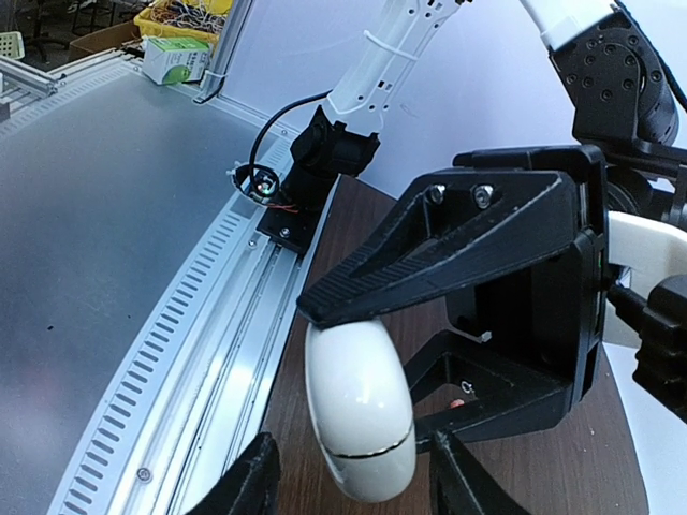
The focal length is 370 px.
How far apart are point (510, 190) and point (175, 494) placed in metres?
0.280

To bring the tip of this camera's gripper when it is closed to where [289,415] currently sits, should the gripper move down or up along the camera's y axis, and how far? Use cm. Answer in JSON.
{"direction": "down", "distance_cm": 8.6}

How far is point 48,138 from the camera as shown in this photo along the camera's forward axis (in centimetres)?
35.7

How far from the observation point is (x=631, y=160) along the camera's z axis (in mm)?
144

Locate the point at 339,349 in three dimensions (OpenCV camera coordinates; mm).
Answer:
(-2, 21, 78)

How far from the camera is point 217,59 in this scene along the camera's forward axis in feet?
1.856

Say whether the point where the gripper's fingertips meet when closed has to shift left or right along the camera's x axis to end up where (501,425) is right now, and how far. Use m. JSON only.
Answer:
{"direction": "right", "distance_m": 0.048}

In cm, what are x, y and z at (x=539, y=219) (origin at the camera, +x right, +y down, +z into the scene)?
(5.0, -0.9, 8.6)

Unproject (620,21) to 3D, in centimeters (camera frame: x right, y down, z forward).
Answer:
(14.4, -12.3, 12.7)

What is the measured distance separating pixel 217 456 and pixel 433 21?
439mm

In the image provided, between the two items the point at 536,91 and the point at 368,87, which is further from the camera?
the point at 536,91

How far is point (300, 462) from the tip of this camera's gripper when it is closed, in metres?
0.218

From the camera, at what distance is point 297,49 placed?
0.559m

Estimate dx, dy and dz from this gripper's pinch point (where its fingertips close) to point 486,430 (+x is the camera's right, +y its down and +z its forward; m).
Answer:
(0.042, 0.001, 0.009)

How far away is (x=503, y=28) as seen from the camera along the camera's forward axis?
1.586 ft

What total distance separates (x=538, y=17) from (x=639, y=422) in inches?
30.27

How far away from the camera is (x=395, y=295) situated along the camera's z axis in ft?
0.280

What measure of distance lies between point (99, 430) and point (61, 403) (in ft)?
0.122

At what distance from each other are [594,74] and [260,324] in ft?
1.102

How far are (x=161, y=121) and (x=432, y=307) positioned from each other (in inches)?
19.47

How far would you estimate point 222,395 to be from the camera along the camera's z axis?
0.915ft

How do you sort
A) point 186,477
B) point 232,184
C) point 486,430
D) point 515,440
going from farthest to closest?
point 232,184, point 515,440, point 186,477, point 486,430

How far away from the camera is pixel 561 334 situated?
0.344 feet

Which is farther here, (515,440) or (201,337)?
(515,440)

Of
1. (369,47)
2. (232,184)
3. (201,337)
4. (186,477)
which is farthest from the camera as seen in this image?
(232,184)

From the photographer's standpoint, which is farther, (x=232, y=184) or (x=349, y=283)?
(x=232, y=184)

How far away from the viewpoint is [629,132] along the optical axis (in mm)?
128
